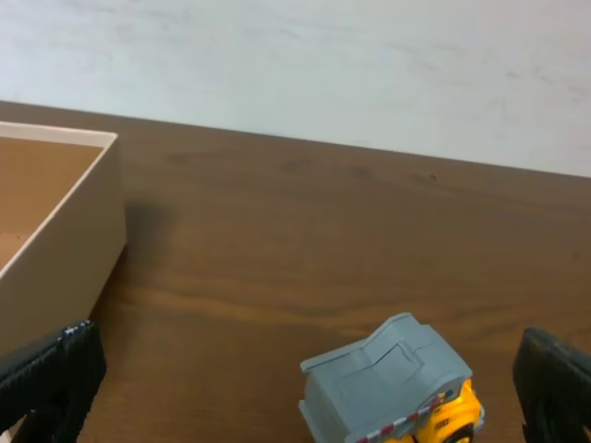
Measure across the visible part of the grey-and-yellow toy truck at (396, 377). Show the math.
Physical size ≈ 8.2 cm
Opposite edges: (306, 377), (471, 377)
Size in the image = 471 - 306 = 165 px
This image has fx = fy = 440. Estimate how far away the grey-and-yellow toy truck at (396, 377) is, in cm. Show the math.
Depth = focal length × physical size / size in the image = 440 × 8.2 / 165 = 21.9 cm
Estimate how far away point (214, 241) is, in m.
0.40
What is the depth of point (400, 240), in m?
0.44
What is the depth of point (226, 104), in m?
0.59
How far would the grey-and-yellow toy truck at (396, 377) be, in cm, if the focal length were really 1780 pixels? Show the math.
Depth = focal length × physical size / size in the image = 1780 × 8.2 / 165 = 88.5 cm
